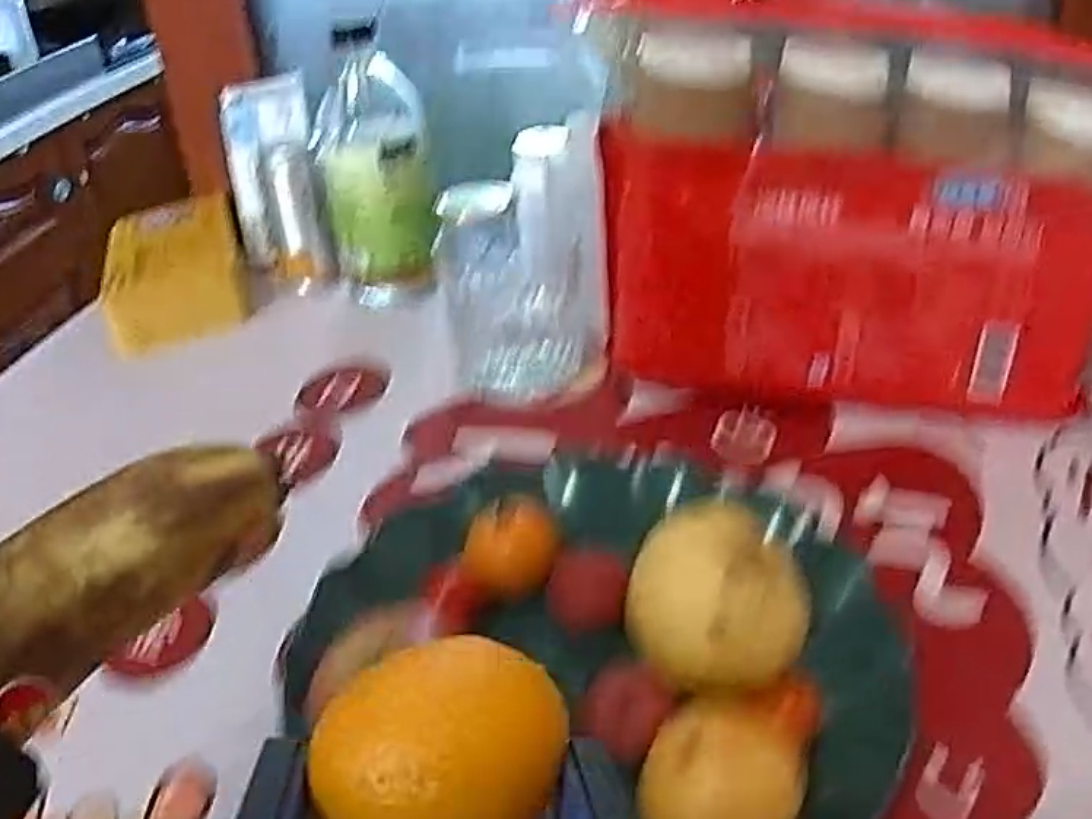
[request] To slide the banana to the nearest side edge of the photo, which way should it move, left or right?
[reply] left
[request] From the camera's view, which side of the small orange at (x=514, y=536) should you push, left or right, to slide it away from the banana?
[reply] left
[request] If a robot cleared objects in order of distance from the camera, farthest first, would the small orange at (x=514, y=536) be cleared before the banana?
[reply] yes
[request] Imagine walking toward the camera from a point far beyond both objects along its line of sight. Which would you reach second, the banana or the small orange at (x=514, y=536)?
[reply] the banana
